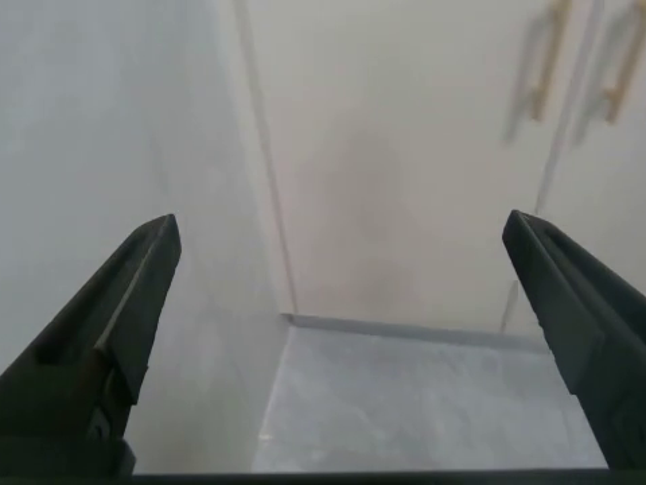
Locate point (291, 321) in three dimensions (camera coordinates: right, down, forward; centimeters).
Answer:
(-7.3, 17.5, 97.7)

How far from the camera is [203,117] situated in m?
0.547

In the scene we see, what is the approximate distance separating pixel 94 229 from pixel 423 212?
46.7 cm

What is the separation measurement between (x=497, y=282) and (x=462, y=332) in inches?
5.78

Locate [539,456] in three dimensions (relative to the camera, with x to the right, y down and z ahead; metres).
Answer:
(0.380, 0.377, 0.779)

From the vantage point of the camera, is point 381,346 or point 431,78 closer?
point 431,78

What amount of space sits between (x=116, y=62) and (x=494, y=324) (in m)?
0.738

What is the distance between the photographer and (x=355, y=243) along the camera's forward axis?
2.456ft

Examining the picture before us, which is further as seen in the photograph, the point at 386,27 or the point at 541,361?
the point at 541,361

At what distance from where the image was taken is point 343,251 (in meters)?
0.764

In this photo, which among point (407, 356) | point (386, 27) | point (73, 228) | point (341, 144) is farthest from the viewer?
point (407, 356)

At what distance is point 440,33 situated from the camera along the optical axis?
516mm

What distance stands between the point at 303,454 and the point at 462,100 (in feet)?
2.141

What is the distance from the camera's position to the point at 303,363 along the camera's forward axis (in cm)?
93.6

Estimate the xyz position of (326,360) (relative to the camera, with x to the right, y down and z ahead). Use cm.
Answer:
(0.5, 25.2, 94.1)

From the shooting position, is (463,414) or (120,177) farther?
(463,414)

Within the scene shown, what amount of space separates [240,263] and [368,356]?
1.323 ft

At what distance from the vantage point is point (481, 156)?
611 mm

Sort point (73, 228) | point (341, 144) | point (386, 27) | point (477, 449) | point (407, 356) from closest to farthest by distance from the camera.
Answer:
1. point (73, 228)
2. point (386, 27)
3. point (341, 144)
4. point (477, 449)
5. point (407, 356)

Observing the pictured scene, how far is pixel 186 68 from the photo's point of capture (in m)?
0.503

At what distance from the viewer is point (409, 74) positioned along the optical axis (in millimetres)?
553

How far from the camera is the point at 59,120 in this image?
34.2 centimetres

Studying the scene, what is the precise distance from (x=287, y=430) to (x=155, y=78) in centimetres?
66.0
